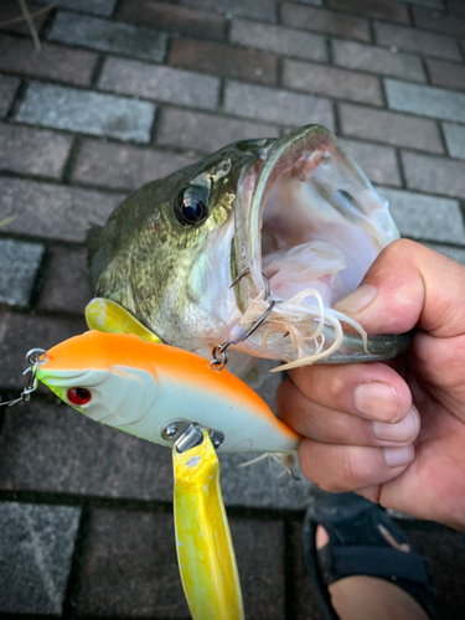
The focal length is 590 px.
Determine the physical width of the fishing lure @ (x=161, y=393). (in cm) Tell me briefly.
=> Somewhere near 3.1 cm.
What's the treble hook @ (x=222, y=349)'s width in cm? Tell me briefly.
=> roughly 1.8 cm
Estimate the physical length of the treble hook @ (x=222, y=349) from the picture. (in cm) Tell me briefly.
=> close to 3.7 cm
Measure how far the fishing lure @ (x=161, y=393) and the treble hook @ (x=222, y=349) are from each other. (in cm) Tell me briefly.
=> About 2.5 cm, straight-line.
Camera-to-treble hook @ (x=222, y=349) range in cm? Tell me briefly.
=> Close to 19.9 cm.
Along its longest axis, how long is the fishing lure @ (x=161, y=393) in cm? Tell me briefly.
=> Around 8.7 cm, longest side.
